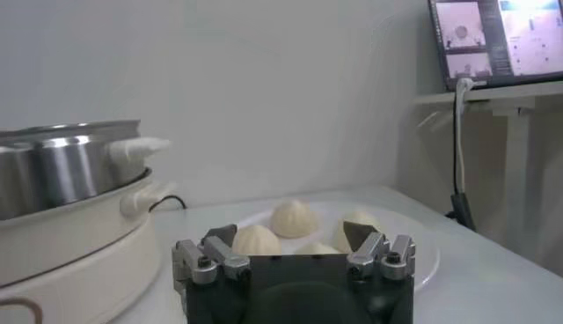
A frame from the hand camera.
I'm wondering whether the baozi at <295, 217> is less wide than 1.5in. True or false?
False.
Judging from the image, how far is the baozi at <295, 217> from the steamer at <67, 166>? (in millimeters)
The segment joining the baozi at <295, 217> and the steamer at <67, 166> has a length of 334mm.
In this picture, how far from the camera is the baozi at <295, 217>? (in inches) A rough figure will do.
From the lens, the baozi at <295, 217> is about 20in away.
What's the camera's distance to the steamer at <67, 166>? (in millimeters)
Seen from the camera, the steamer at <67, 166> lies at a depth of 291mm.
